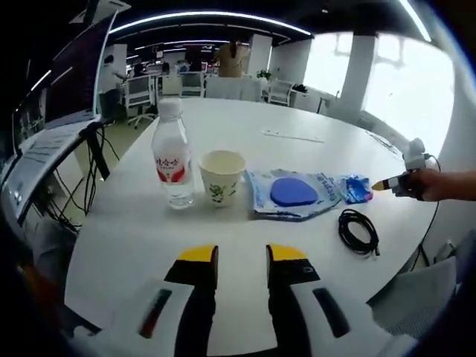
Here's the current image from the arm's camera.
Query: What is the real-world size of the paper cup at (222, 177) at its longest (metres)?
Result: I make the paper cup at (222, 177) about 0.096 m.
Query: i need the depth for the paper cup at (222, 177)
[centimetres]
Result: Maybe 22.4 cm.
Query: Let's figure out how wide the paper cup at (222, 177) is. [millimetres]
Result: I'd put it at 58 mm.
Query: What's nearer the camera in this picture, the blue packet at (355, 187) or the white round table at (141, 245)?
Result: The white round table is the nearer one.
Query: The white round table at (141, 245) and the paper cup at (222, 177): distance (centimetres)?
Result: Just about 16.6 cm.
